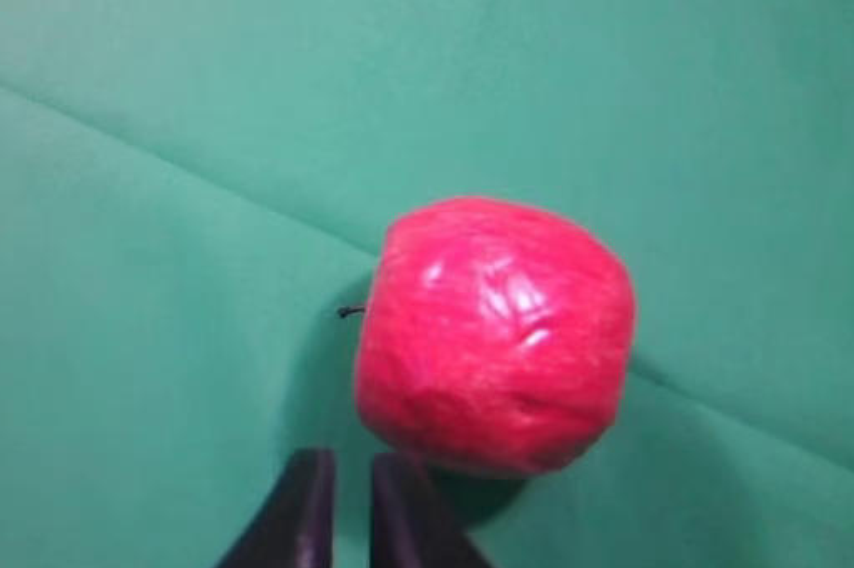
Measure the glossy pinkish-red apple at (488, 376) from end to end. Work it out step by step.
True size: about 6.9 cm
Opposite edges: (469, 472), (522, 206)
Size in pixels = sqrt((522 - 469)^2 + (472 - 206)^2) = 271 px
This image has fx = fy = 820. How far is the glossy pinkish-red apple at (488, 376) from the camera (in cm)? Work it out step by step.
Distance = focal length * true size / size in pixels = 820 * 6.9 / 271 = 20.9 cm
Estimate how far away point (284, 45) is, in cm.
29.2
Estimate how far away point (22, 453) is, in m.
0.26
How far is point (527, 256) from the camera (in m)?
0.20
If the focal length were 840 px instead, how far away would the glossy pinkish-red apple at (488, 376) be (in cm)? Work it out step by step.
Distance = focal length * true size / size in pixels = 840 * 6.9 / 271 = 21.4 cm
